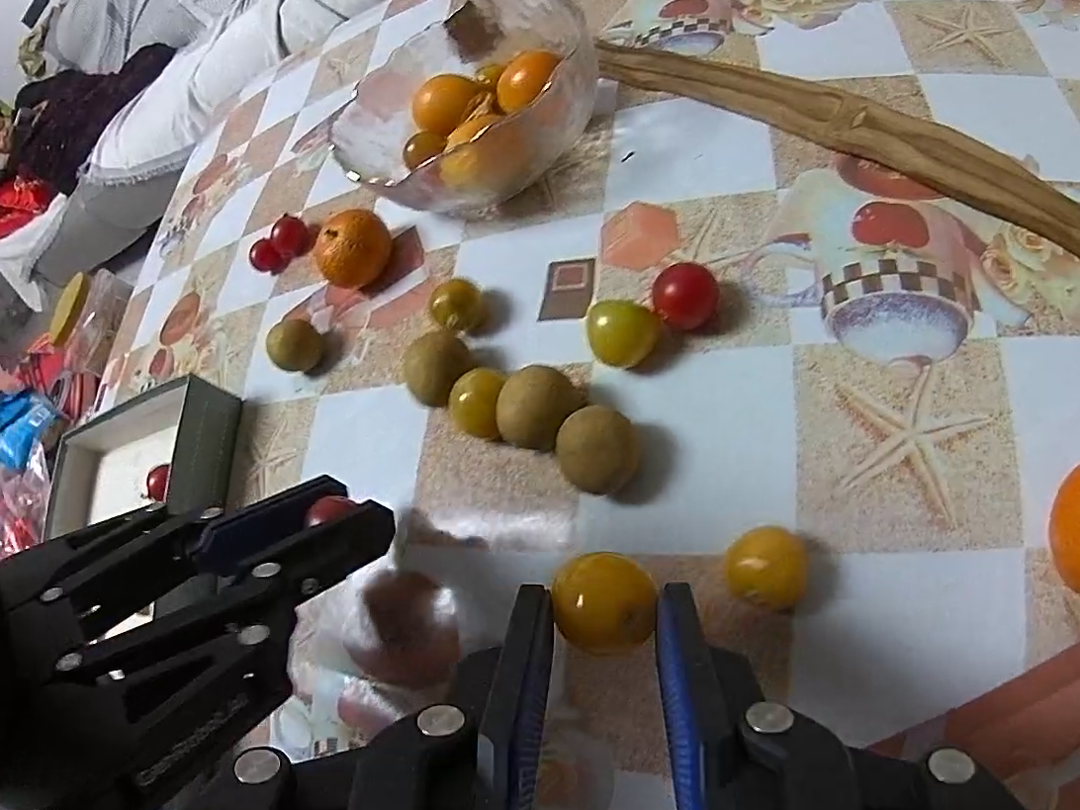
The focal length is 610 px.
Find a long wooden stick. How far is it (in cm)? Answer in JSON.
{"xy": [832, 118], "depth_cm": 18.5}
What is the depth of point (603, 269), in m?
0.210
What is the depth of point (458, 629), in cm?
18.8
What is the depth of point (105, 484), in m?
0.317
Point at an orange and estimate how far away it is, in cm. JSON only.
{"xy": [354, 242], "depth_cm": 23.5}
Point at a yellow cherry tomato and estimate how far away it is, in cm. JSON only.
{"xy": [606, 599], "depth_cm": 11.3}
